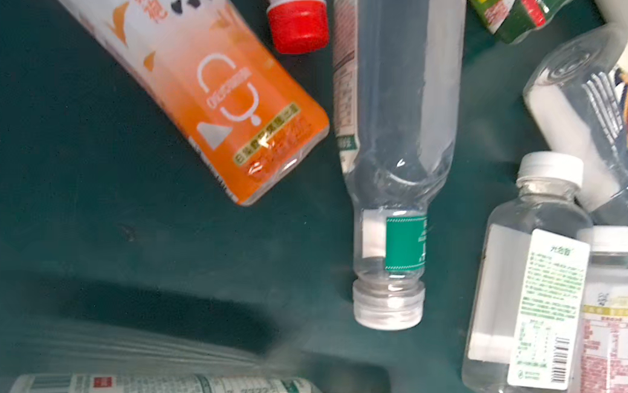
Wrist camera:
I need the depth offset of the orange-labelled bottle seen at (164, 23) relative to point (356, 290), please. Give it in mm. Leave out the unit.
-47
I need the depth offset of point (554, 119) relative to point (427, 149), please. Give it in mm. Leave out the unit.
71
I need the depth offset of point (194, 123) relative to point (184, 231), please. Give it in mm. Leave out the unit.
-37
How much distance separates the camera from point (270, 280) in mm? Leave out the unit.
230
